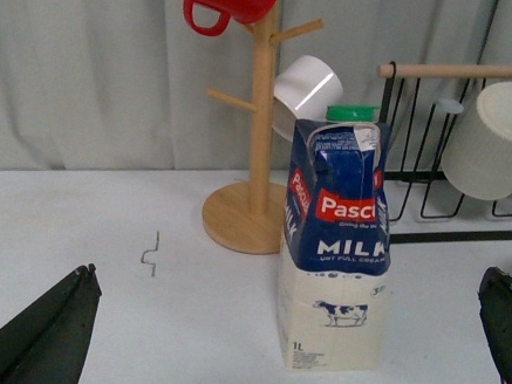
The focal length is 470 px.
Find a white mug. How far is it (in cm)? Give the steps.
Position in the image: (309, 86)
Opposite edges: (273, 122), (330, 70)
Apparent size = √((330 - 273)² + (122 - 70)²) = 77 px
Physical size ≈ 7.7 cm
Distance = focal length × physical size / apparent size = 470 × 7.7 / 77 = 47.0 cm
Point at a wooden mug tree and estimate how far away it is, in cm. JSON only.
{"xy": [244, 212], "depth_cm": 52.4}
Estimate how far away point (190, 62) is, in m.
0.511
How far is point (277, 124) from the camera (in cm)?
49.7
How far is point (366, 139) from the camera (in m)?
0.269
